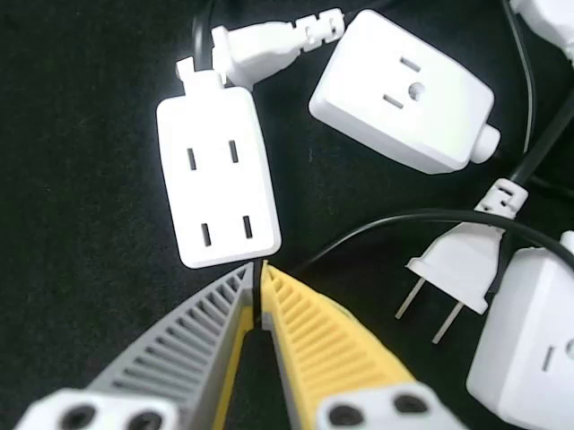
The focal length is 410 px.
### Need to know how long the white outlet socket block at (389, 90) is before moving on.
approximately 6 cm

